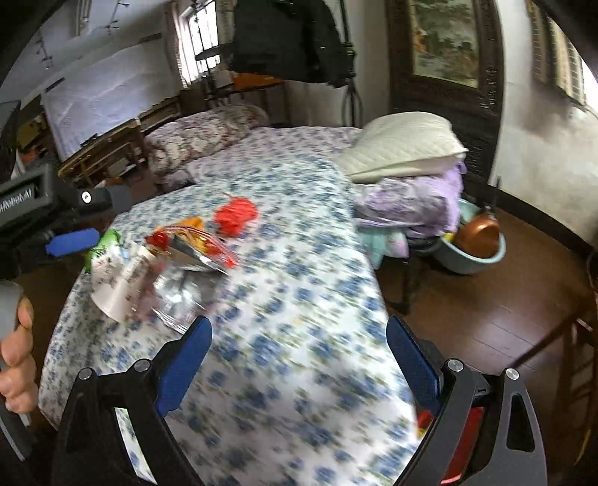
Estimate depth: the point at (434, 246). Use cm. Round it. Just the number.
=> 53
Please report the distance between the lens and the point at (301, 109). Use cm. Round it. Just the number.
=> 147
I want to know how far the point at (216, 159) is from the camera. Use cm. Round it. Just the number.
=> 108
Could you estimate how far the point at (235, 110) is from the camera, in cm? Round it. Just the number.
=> 131
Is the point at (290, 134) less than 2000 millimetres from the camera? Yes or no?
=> Yes.
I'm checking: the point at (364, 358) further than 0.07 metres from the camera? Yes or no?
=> Yes.
